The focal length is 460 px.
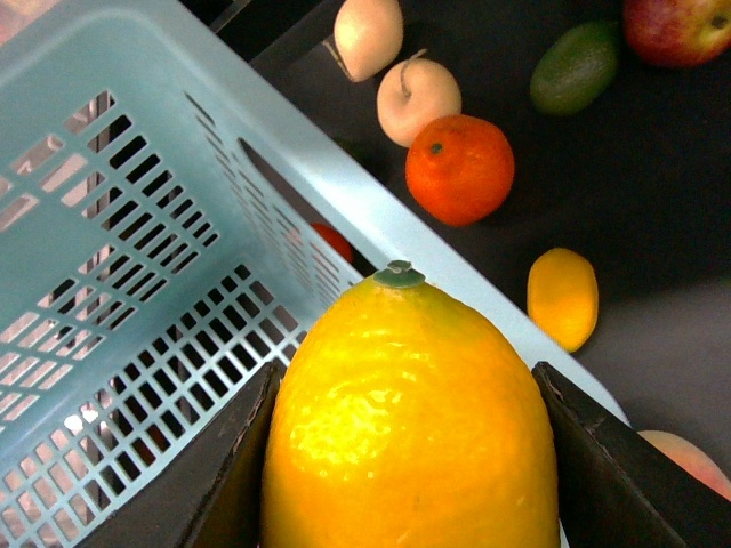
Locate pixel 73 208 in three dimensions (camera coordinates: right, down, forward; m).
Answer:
(-0.147, -0.036, 0.228)

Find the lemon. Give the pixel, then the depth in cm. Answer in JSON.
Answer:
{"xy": [410, 424], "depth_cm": 6.9}

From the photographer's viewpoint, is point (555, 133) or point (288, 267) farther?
point (555, 133)

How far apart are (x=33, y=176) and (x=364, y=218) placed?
164 millimetres

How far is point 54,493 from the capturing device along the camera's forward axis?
32.1 centimetres

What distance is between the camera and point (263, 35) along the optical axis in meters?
0.64

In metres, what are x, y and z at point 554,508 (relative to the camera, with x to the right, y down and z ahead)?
(0.033, 0.039, 0.078)

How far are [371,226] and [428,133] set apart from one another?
26.3 centimetres

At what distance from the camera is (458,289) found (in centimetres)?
13.8

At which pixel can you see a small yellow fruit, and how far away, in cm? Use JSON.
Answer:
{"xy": [561, 298], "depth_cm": 34.1}

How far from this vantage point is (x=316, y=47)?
0.59 metres

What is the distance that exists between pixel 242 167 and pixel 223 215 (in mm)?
110

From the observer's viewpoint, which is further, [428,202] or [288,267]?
[428,202]

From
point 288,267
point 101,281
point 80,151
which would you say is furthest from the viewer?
point 288,267

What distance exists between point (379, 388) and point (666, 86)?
0.41 meters

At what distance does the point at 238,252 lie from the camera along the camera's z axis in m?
0.34

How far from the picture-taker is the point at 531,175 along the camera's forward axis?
0.41 meters

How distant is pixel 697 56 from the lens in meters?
0.32

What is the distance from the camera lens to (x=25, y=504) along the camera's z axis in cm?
31.9

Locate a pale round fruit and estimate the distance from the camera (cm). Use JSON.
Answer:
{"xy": [417, 101], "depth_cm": 41.7}
